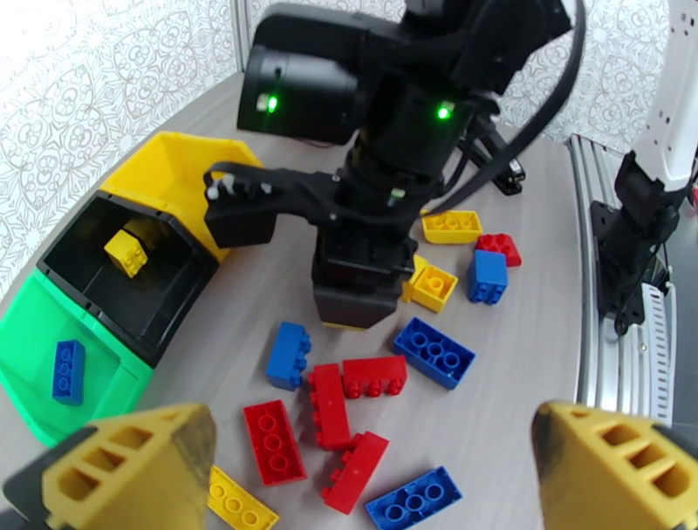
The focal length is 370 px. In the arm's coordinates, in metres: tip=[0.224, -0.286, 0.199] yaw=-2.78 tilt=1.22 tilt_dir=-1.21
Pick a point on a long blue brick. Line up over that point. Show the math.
Long blue brick: pixel (437, 356)
Where the gripper would land: (362, 485)
Gap right in the image ≈ 0.063 m
Gap up in the image ≈ 0.109 m
Image right, in the arm's axes = (cos(yaw), sin(yaw)) = (cos(-2.78), sin(-2.78)) = (-0.935, -0.354)
Image up, in the arm's axes = (-sin(yaw), cos(yaw)) = (0.354, -0.935)
Move = gap right · image right + gap up · image up = 0.063 · (-0.935, -0.354) + 0.109 · (0.354, -0.935) = (-0.020, -0.124) m
Target = tip + move = (0.224, -0.286) + (-0.020, -0.124) = (0.204, -0.410) m
Distance to move = √((-0.020)² + (-0.124)²) = 0.126 m
Lined up already (within 0.02 m)? 0.126 ≥ 0.02, so no
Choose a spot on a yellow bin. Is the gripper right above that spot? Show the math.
Yellow bin: pixel (160, 177)
Where the gripper would land: (362, 485)
Gap right in the image ≈ -0.266 m
Gap up in the image ≈ 0.326 m
Image right, in the arm's axes = (cos(yaw), sin(yaw)) = (cos(-2.78), sin(-2.78)) = (-0.935, -0.354)
Image up, in the arm's axes = (-sin(yaw), cos(yaw)) = (0.354, -0.935)
Move = gap right · image right + gap up · image up = -0.266 · (-0.935, -0.354) + 0.326 · (0.354, -0.935) = (0.364, -0.211) m
Target = tip + move = (0.224, -0.286) + (0.364, -0.211) = (0.588, -0.497) m
Distance to move = √(0.364² + (-0.211)²) = 0.421 m
Lined up (within 0.02 m)? 0.421 ≥ 0.02, so no
